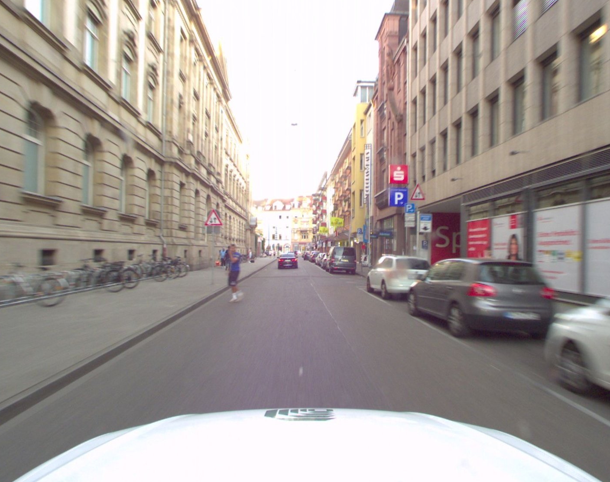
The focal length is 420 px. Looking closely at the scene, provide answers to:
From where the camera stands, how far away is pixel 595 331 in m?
4.51

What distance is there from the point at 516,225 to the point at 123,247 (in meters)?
15.6

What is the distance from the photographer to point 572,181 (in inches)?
518

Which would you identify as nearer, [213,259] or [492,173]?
[492,173]

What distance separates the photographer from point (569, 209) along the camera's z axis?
12.0 meters

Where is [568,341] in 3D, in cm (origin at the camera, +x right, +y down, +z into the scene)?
(300, 113, 487)

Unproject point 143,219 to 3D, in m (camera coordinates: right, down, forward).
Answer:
(-8.36, -1.08, 21.32)

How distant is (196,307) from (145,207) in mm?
12118

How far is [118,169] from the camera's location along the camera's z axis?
1816cm

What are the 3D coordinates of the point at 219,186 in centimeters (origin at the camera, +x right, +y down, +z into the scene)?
(-812, -500, 3940)

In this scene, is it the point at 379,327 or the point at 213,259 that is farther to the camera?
the point at 213,259

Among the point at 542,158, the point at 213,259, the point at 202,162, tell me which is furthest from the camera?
the point at 213,259

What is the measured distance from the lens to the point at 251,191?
75932 mm

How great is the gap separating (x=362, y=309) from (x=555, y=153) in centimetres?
743

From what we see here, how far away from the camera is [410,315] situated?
10.1m

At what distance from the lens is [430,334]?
779cm

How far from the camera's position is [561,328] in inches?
198

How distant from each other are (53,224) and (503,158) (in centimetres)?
1563

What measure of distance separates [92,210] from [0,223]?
5.10 metres

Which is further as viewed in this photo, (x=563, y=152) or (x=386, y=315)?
(x=563, y=152)

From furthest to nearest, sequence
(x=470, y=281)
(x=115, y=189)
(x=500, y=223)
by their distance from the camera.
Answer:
1. (x=115, y=189)
2. (x=500, y=223)
3. (x=470, y=281)

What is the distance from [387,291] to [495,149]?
7.11 metres

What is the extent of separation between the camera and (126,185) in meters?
20.0
